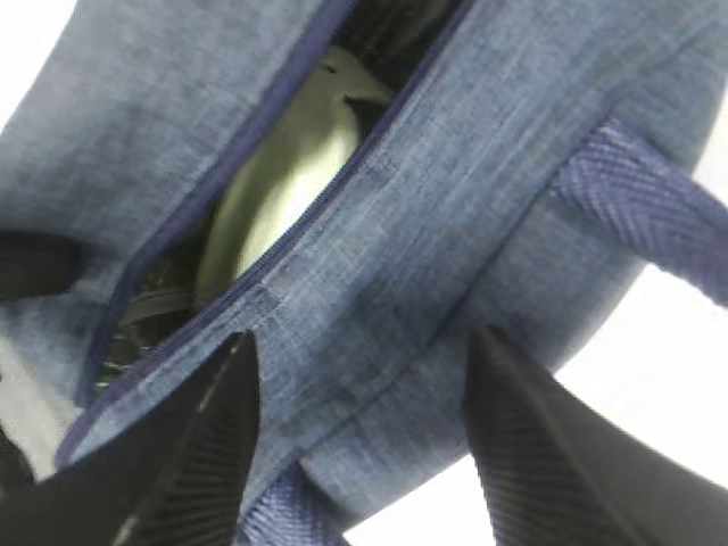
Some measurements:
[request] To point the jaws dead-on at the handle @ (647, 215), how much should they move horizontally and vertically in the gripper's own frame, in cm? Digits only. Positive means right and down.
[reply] 6, -3
